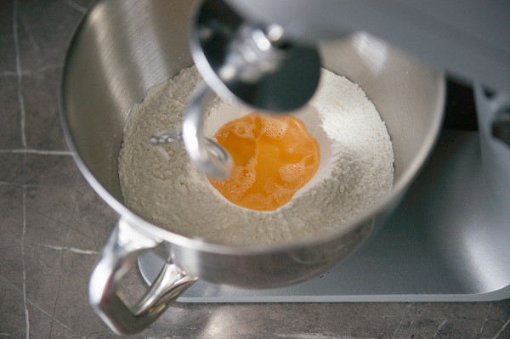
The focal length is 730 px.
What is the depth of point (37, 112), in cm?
52.8
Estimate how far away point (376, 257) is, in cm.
46.4
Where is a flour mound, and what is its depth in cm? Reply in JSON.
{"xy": [229, 222], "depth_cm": 44.3}
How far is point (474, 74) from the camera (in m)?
0.332
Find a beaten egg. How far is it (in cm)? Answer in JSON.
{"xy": [266, 160], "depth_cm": 47.8}
